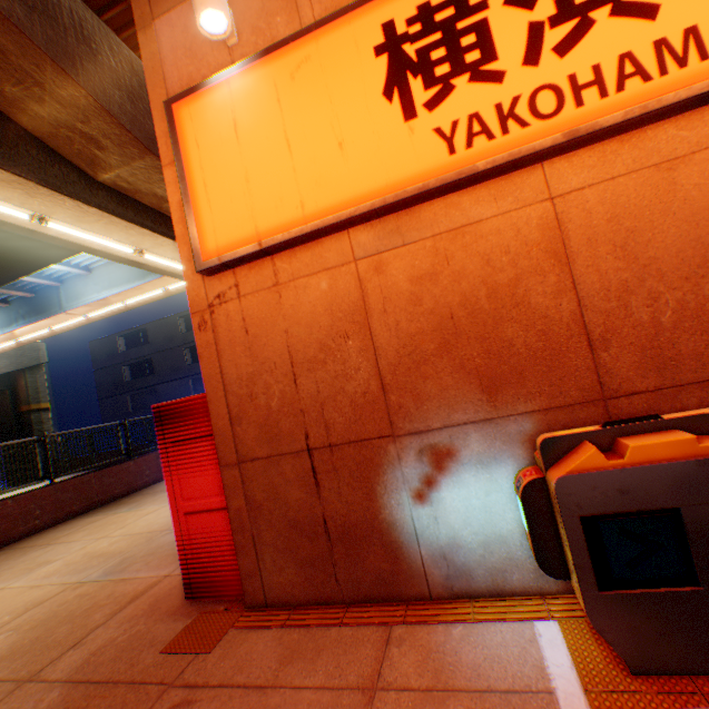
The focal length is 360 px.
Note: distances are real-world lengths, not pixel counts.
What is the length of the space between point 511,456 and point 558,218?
1.78 m

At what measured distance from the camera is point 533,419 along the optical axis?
8.60ft

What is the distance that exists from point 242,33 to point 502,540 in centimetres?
494

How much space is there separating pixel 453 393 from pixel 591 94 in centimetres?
222

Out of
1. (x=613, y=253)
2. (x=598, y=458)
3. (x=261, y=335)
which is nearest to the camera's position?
(x=598, y=458)

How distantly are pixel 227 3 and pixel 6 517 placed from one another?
10271 millimetres

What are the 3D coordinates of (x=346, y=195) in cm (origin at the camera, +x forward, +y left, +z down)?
(283, 6, -127)

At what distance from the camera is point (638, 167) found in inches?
96.8

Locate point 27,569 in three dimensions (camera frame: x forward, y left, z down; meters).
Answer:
(5.72, 5.27, 3.46)

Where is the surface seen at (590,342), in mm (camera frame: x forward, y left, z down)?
(2527, -1671, -88)

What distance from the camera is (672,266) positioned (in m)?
2.40

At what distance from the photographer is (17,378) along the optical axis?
23564mm

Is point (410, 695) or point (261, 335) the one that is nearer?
point (410, 695)

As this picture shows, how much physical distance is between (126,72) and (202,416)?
7015 mm

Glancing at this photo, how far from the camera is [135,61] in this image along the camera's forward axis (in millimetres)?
6842

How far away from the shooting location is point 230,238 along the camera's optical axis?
10.2ft

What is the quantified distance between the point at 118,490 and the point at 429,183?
11.7m

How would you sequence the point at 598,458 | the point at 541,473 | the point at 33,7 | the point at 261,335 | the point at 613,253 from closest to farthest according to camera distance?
1. the point at 598,458
2. the point at 541,473
3. the point at 613,253
4. the point at 261,335
5. the point at 33,7

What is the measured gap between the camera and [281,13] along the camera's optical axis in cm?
322

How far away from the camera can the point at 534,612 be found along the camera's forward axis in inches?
95.7

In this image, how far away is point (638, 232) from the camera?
245 centimetres

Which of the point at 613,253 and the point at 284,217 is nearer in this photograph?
the point at 613,253
